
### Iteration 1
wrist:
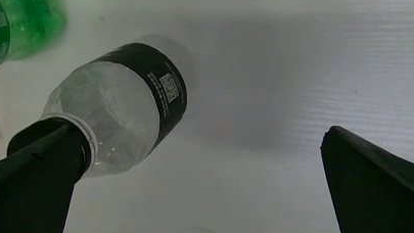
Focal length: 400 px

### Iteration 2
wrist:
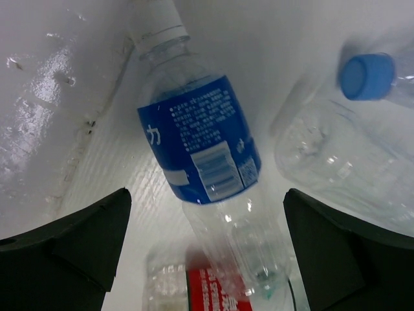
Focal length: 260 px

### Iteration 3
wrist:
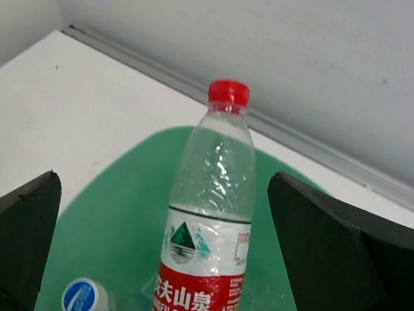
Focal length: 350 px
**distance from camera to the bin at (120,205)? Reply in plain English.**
The depth of the bin at (120,205) is 30.0 centimetres.

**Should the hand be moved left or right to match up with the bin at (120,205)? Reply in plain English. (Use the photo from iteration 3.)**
Horizontally, the bin at (120,205) is offset from the gripper to the left.

